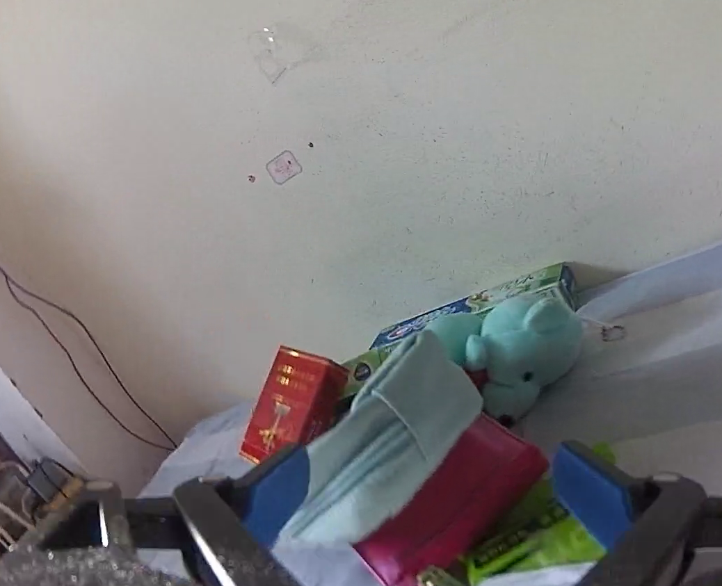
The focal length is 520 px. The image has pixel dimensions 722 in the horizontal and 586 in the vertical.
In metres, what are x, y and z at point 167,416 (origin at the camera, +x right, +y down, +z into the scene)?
(-0.335, 0.203, 0.826)

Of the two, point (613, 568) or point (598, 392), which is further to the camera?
point (598, 392)

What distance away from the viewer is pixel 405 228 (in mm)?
448

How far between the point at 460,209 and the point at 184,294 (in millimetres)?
373

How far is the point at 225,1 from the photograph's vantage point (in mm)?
392

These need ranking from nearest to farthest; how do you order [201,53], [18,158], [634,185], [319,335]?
[634,185], [201,53], [319,335], [18,158]

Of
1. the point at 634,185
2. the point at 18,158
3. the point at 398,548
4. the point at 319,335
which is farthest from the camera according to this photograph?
the point at 18,158

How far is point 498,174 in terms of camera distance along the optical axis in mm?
386

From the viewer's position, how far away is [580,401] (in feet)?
1.016

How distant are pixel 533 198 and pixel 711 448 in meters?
0.236

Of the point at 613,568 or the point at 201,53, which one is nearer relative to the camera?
the point at 613,568

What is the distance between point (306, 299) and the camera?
54.2 centimetres

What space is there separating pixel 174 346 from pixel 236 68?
41.3cm

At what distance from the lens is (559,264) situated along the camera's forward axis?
1.320 feet

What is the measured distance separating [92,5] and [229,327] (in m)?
0.418

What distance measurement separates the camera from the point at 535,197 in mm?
382

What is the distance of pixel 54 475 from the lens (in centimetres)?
73.1

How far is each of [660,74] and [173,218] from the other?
49.8 cm

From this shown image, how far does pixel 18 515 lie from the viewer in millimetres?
730

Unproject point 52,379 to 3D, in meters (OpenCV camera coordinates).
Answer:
(-0.533, 0.133, 0.763)

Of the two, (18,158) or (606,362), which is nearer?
(606,362)

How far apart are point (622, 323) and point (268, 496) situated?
32.5cm

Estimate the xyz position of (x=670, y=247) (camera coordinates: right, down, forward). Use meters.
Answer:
(0.239, -0.039, 0.353)
